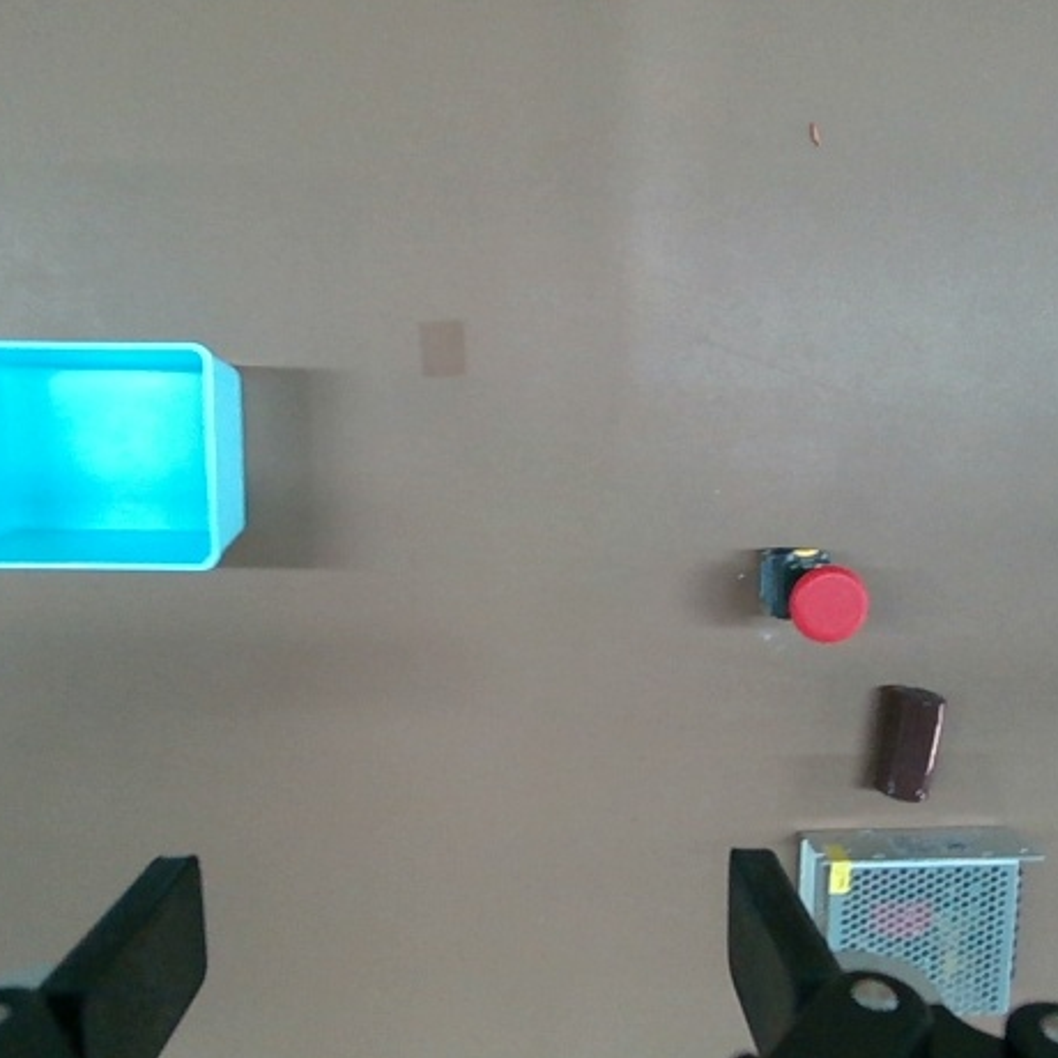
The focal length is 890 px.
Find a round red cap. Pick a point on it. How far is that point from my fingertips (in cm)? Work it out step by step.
Where the fingertips would meet: pixel (471, 873), depth: about 16.4 cm
Round red cap: pixel (829, 596), depth: about 43.0 cm
Forward = object depth - fingertip depth = 43.0 - 16.4 = 26.6 cm
Right of the fingertips: about 15.6 cm
Down from the fingertips: about -3.3 cm
Distance = sqrt(forward^2 + right^2 + down^2) = sqrt(26.6^2 + 15.6^2 + (-3.3)^2) = 31.0 cm
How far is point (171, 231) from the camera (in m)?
0.470
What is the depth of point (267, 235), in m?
0.472
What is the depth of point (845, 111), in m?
0.469
